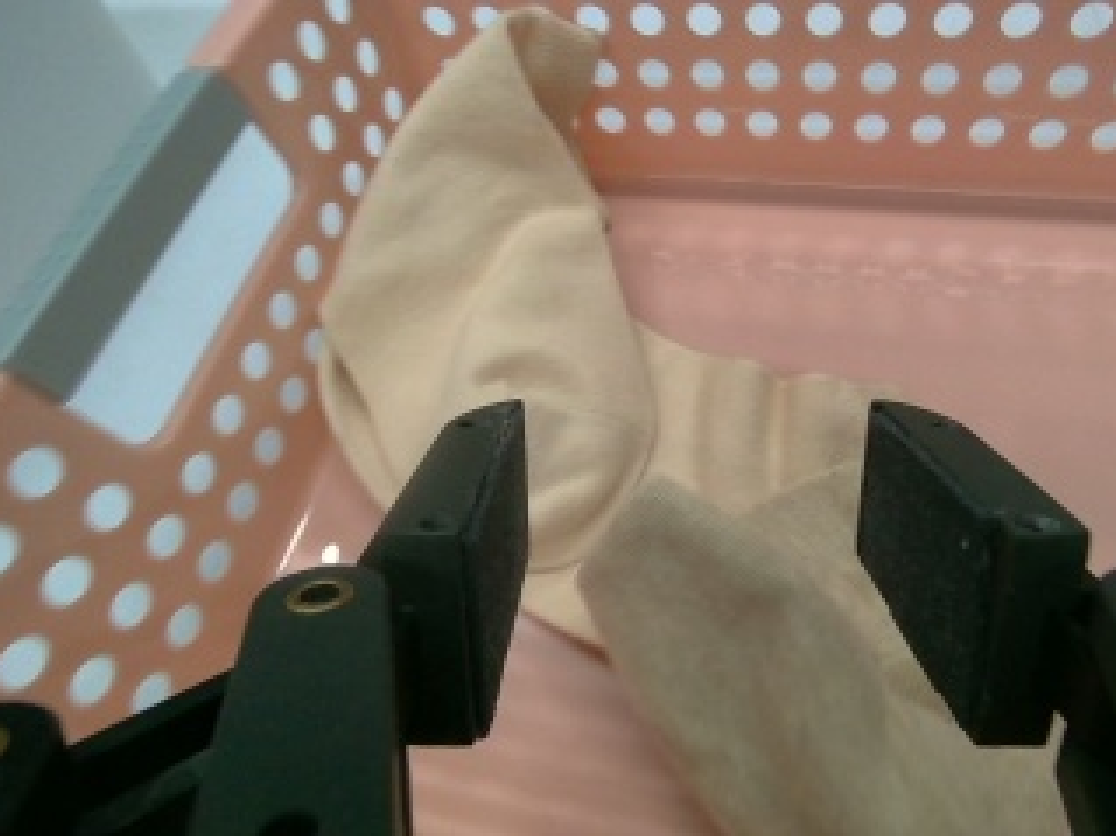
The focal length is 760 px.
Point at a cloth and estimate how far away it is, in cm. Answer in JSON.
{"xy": [694, 452], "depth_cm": 18.7}
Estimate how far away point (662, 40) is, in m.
0.200
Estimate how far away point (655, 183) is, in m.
0.237
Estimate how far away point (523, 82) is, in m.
0.185
